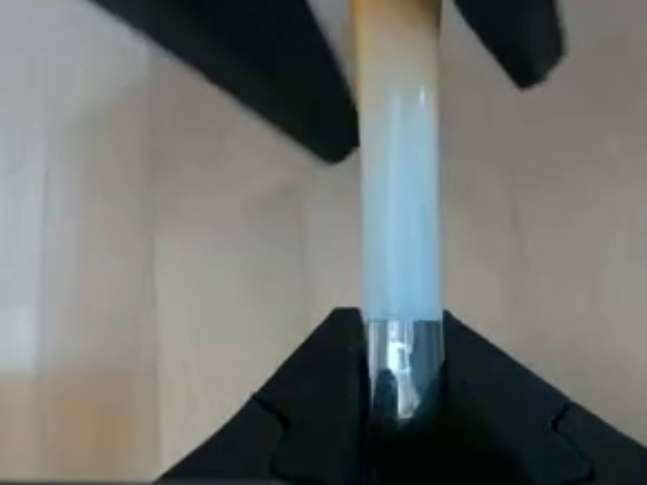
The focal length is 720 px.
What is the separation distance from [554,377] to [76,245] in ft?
0.46

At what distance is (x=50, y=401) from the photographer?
0.20 metres

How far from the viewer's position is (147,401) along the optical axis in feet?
0.59

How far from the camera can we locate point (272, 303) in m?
0.16

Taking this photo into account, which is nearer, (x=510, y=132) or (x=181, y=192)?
(x=510, y=132)

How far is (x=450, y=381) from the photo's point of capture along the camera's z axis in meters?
0.08

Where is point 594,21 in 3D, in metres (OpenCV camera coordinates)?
(0.051, -0.041, 0.133)

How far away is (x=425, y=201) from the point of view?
0.09 m

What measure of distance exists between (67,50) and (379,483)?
0.20 metres

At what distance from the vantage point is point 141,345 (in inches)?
7.25

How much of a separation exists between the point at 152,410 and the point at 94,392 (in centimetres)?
2.3

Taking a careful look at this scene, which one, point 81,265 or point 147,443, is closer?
point 147,443

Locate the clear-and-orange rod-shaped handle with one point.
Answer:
(394, 190)

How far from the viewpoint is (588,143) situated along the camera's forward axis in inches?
5.10

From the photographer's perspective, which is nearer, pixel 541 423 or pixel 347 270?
pixel 541 423

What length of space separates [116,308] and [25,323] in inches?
1.61

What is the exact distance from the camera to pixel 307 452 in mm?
64

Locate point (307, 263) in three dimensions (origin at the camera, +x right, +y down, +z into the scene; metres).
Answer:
(-0.003, 0.005, 0.159)
